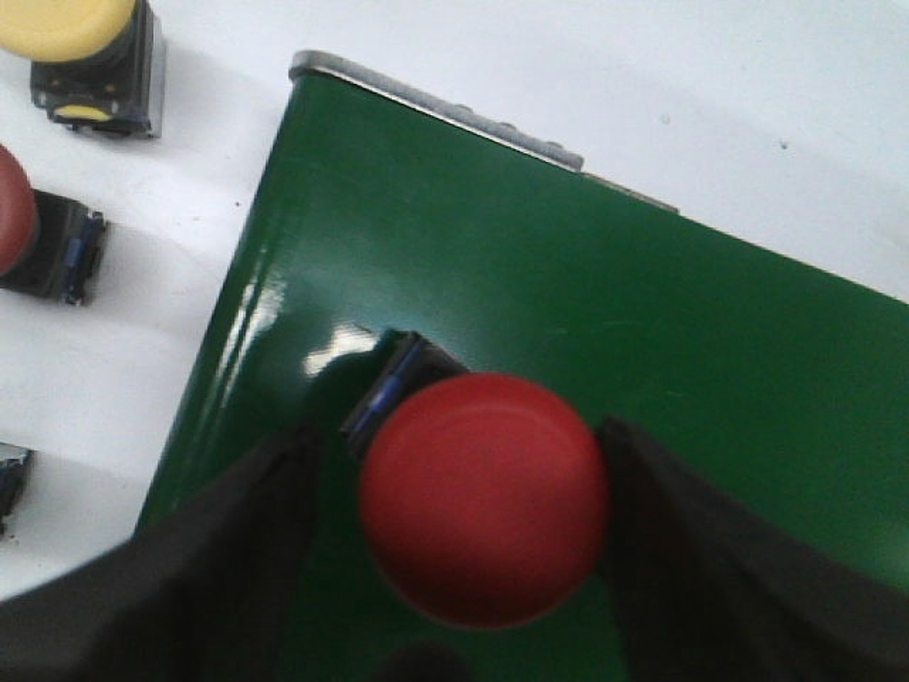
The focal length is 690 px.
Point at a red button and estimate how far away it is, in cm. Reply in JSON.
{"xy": [485, 496], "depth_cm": 11.2}
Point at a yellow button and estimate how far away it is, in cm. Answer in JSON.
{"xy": [39, 29], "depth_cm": 16.0}
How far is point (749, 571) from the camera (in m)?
0.077
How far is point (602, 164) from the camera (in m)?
0.274
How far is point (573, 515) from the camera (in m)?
0.114
